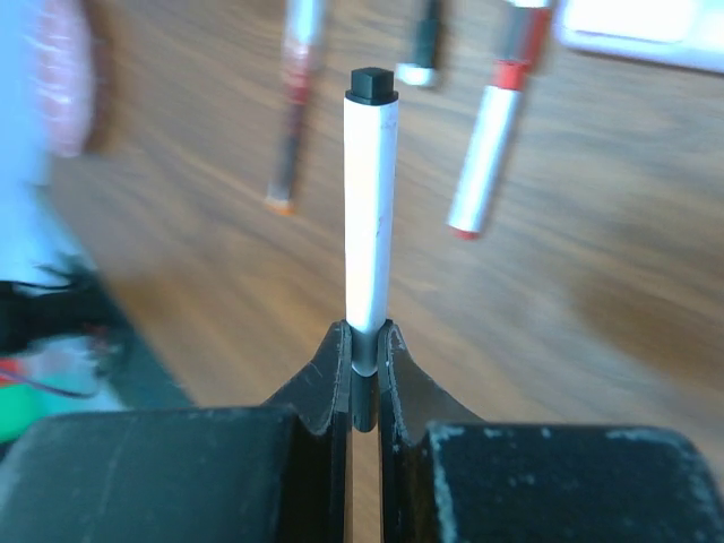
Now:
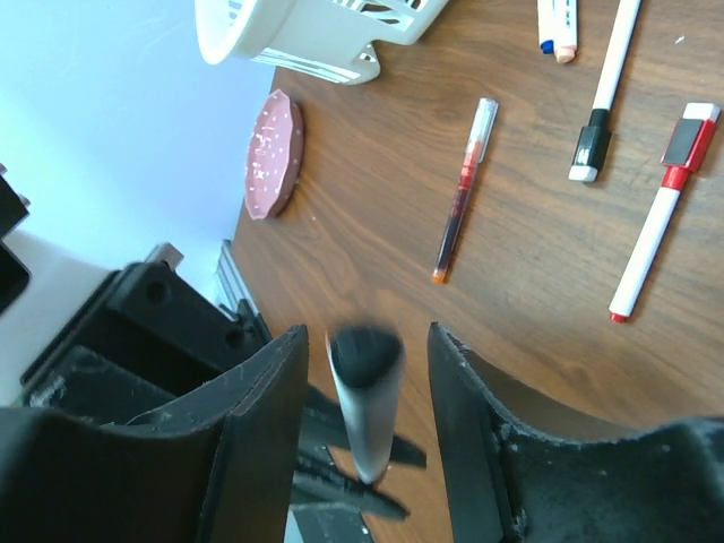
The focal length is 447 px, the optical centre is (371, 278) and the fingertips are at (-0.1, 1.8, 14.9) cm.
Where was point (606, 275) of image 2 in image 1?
[452, 190]
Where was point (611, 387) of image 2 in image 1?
[465, 307]
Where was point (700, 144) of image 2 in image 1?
[534, 37]
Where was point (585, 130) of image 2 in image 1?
[422, 25]
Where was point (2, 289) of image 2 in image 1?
out of view
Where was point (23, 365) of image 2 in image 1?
out of view
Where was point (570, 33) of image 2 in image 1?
out of view
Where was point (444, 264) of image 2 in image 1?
[287, 192]
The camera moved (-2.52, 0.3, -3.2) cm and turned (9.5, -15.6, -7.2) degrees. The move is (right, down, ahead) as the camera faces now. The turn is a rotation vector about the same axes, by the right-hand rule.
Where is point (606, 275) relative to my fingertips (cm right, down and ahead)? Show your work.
Same point in image 1: (452, 190)
Lens distortion: small, but the shift is too small to rely on once the turn is undone
Estimated depth ≈ 24.6 cm
Right of the camera ≈ 13.1 cm
Down from the camera ≈ -0.2 cm
Offset = (right, down, depth) - fingertips = (13.1, -0.2, 24.6) - (-0.1, 1.8, 14.9) = (13.2, -2.0, 9.7) cm
Between the fingers? no
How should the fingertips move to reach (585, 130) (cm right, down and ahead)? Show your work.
Same point in image 1: (422, 25)
Lens distortion: small, but the shift is too small to rely on once the turn is undone
Estimated depth ≈ 25.2 cm
Right of the camera = (x - centre x) * depth / focal length = (585 - 371) * 25.2 / 447 = 12.1 cm
Down from the camera = (y - centre y) * depth / focal length = (130 - 278) * 25.2 / 447 = -8.3 cm
Offset = (right, down, depth) - fingertips = (12.1, -8.3, 25.2) - (-0.1, 1.8, 14.9) = (12.2, -10.1, 10.3) cm
Between the fingers? no
